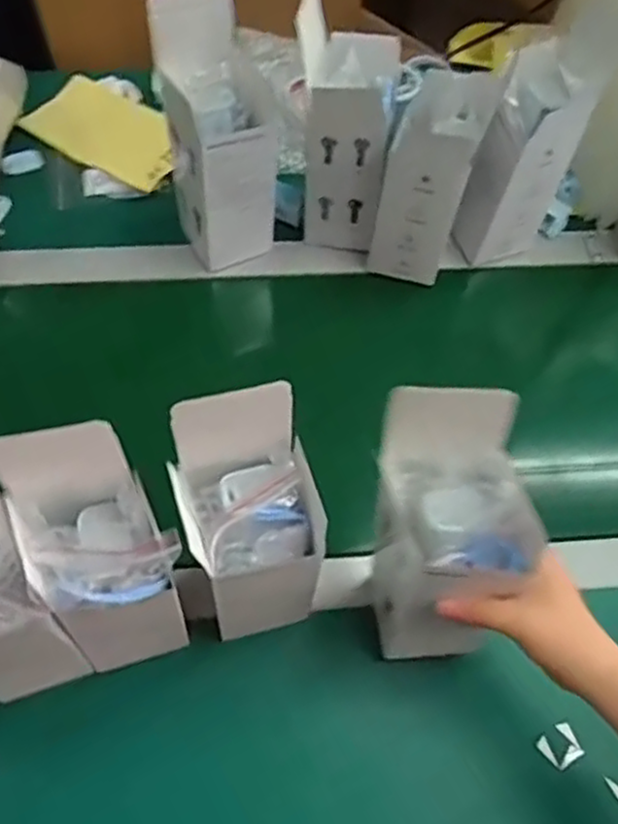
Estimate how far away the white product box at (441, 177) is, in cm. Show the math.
Edge pixels: (463, 72), (389, 277)
Actual size ≈ 20.4 cm
Size in pixels = √((463 - 389)² + (277 - 72)²) = 218 px
Focal length ≈ 730 px
Depth = focal length × actual size / size in pixels = 730 × 20.4 / 218 = 68.3 cm
